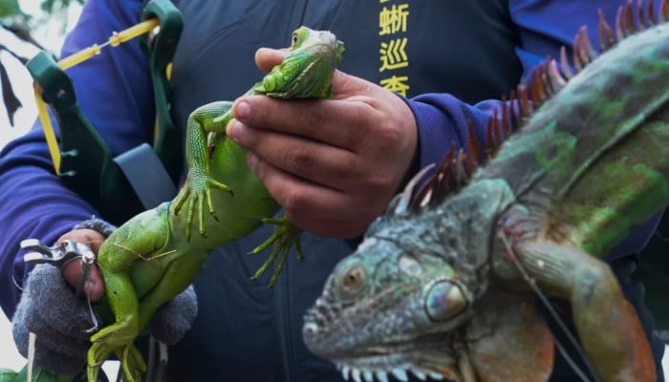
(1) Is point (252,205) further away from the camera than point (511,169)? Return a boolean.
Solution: True
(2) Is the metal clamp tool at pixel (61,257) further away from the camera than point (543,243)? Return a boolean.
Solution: True
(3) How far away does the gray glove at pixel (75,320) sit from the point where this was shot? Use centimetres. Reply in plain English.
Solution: About 103.2 cm from the camera.
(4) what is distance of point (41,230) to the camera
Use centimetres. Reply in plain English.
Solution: 115.4 cm from the camera.
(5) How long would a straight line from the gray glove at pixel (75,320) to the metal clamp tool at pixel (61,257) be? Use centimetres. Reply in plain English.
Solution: It's about 5.1 cm.
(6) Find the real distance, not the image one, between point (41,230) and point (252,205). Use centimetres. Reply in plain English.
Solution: They're about 27.3 cm apart.
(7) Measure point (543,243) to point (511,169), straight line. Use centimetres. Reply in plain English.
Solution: approx 4.1 cm
